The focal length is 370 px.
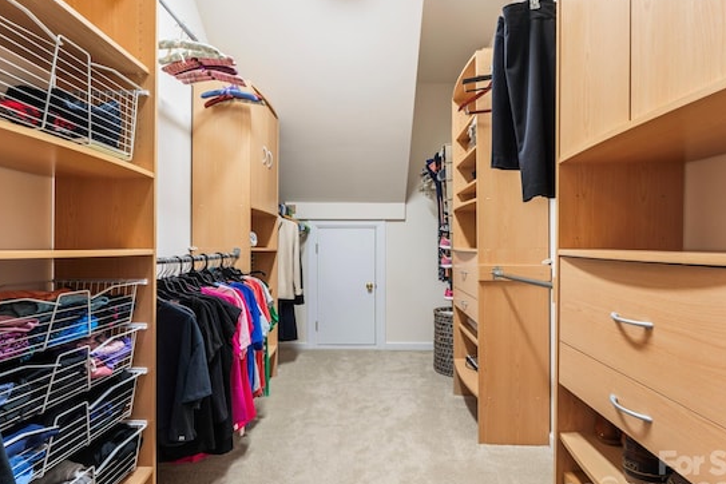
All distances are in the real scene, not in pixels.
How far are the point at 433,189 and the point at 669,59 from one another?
326 centimetres

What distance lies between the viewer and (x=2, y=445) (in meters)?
0.75

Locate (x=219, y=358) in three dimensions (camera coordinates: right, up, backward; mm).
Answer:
(-648, -531, -1674)

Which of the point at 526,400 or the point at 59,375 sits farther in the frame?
the point at 526,400

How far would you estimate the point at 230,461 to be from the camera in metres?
2.00

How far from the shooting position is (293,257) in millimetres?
3605

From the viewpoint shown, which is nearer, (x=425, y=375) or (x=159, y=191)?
(x=159, y=191)

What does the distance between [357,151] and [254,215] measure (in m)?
1.21

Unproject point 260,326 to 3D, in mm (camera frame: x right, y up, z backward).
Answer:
(-592, -489, -2123)

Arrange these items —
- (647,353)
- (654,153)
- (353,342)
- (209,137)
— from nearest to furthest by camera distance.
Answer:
(647,353), (654,153), (209,137), (353,342)

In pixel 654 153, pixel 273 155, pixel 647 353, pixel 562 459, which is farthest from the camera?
pixel 273 155

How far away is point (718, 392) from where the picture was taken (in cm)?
63

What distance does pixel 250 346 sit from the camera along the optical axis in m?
2.05

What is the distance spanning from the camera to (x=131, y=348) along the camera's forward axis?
1355 millimetres

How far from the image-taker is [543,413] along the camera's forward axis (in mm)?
2137

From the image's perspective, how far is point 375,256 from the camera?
4.29 m

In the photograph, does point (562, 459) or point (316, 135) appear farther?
point (316, 135)

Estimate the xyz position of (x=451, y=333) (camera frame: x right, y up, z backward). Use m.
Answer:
(0.80, -0.83, -3.32)

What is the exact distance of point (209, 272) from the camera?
219 cm

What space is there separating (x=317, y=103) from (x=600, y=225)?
2.71 m

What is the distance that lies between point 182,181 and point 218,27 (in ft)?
4.24

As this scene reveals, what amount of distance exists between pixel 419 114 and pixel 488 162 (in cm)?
216

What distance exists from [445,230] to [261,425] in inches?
83.2
